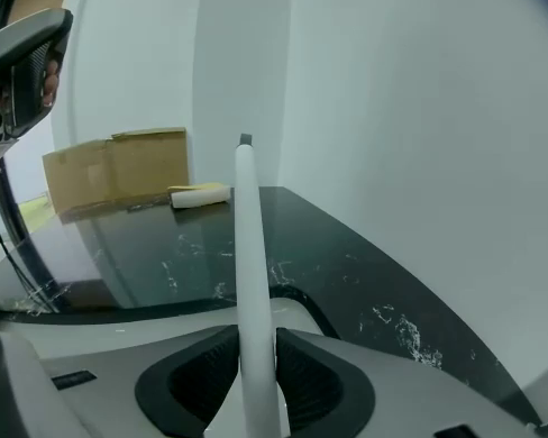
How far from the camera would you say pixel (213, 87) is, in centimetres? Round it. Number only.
34
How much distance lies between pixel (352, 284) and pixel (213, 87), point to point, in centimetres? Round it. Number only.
48
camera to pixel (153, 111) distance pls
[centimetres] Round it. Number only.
62
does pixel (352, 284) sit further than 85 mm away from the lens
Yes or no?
yes
